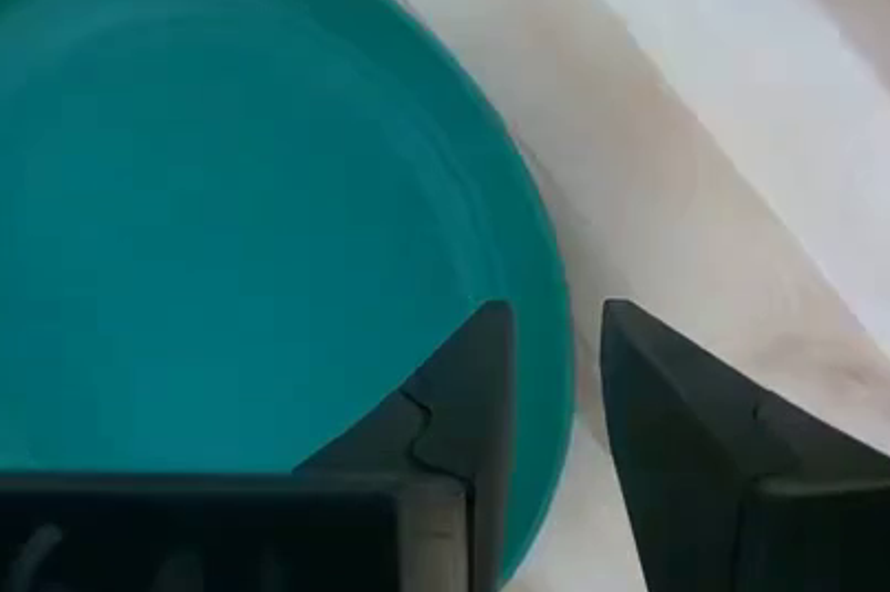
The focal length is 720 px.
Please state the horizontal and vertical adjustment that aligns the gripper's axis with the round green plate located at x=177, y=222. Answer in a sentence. The gripper should go 112 millimeters to the left and 32 millimeters down.
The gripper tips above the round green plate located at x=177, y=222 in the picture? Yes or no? No.
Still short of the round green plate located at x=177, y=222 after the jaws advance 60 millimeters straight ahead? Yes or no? Yes.
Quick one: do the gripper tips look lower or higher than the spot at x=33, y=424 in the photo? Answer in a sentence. The gripper tips are higher in the photo.
